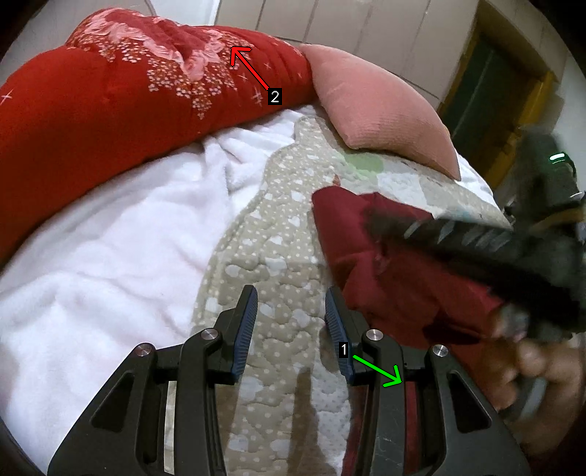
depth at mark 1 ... 2 inches.
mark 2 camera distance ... 10 inches.
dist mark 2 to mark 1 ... 17 inches.
